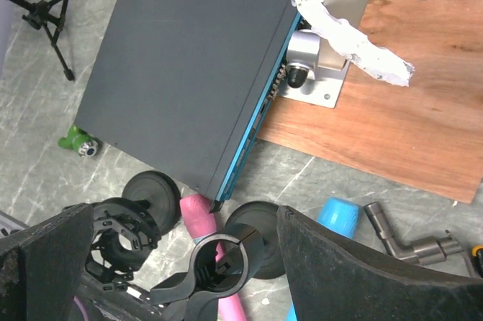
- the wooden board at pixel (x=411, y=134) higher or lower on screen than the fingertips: higher
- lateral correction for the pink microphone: right
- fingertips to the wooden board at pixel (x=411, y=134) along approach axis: 0.187m
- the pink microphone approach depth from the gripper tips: 0.152m
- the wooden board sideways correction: right: 0.259m
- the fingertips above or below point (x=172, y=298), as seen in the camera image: above
